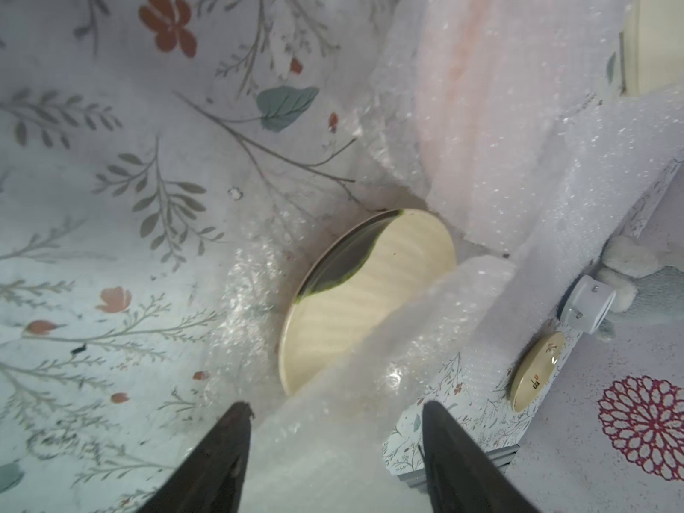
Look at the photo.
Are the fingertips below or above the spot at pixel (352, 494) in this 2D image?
above
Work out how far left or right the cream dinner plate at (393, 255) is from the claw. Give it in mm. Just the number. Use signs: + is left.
-33
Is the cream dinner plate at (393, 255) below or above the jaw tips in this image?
above
